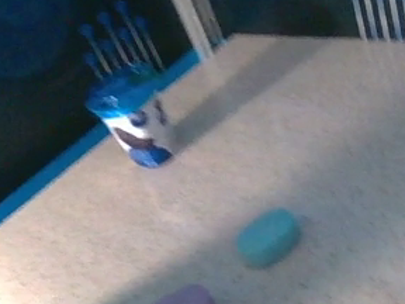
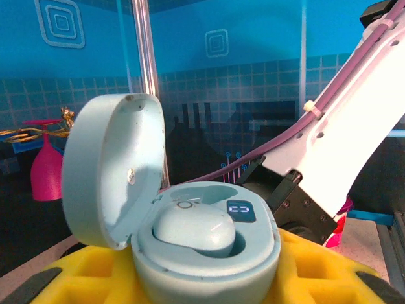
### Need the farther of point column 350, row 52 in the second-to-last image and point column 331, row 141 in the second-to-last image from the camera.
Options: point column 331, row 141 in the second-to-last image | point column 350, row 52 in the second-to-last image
point column 350, row 52 in the second-to-last image

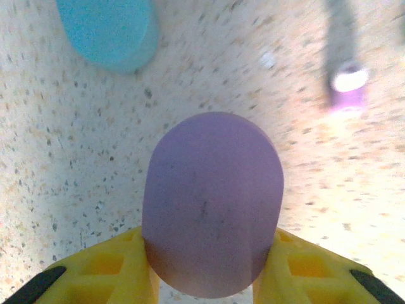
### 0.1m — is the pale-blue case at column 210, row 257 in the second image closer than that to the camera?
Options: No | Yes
Yes

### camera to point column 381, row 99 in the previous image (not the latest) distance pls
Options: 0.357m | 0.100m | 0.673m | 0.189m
0.189m

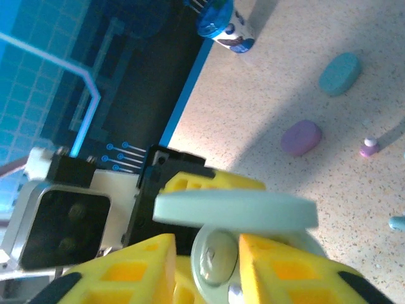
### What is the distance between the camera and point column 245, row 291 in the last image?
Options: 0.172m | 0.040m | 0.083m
0.083m

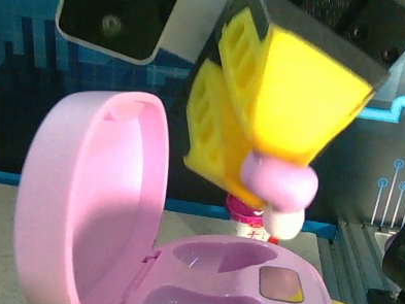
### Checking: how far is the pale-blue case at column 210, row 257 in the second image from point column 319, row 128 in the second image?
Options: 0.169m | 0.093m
0.169m

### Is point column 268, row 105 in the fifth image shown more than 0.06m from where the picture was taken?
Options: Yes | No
Yes

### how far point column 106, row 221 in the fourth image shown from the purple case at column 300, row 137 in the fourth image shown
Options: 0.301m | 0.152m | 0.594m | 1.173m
0.301m

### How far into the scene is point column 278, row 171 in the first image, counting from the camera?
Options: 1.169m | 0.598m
0.598m

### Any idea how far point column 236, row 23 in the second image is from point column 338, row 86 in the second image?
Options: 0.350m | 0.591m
0.591m

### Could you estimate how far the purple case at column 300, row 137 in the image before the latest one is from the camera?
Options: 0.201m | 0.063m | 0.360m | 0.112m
0.360m

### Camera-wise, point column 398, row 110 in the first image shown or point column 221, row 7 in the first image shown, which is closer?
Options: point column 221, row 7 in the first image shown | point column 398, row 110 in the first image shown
point column 398, row 110 in the first image shown

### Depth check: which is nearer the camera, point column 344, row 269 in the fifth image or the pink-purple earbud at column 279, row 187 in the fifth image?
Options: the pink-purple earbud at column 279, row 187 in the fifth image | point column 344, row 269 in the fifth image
the pink-purple earbud at column 279, row 187 in the fifth image

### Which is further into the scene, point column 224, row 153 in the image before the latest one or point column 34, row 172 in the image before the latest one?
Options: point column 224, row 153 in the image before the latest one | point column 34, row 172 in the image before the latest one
point column 224, row 153 in the image before the latest one

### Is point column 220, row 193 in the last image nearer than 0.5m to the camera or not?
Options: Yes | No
No

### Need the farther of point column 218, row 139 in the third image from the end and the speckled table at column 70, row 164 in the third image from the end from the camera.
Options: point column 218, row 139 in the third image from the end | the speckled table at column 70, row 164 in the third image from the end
the speckled table at column 70, row 164 in the third image from the end

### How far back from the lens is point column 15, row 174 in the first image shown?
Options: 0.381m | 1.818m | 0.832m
0.832m

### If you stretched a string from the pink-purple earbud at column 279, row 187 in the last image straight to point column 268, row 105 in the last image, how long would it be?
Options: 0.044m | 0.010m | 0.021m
0.021m

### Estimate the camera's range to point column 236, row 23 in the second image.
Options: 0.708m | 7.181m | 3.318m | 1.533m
0.708m

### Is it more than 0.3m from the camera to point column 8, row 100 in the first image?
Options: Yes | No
Yes

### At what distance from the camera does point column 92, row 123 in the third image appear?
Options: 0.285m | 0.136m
0.136m

